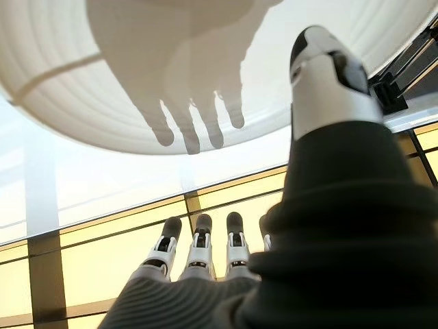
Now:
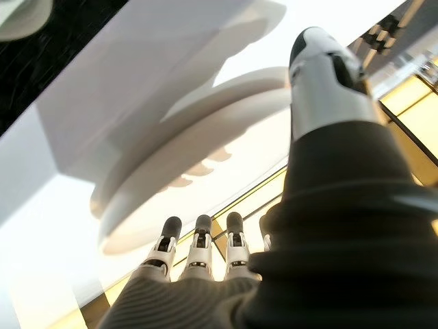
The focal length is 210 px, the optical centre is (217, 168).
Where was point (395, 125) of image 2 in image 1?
[418, 159]
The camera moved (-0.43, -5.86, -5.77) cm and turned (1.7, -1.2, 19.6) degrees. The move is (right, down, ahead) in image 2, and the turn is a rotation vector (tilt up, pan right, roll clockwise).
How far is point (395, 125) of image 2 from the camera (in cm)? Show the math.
In image 1: (418, 159)
Lens distortion: small
Without the rotation = (418, 159) rotated by (-1.7, 1.2, -19.6) degrees = (411, 96)
Parallax in y = 96 - 125 = -29 px
Pixels from centre = 96 - 168 = -72 px
Depth = (focal length * move down - pixels from centre * move ahead) / parallax = (210 * (-5.86) - (-72) * (-5.77)) / (-29) = (-1230.6 - 415.44) / (-29) = -1646.04 / (-29) = 56.8 cm
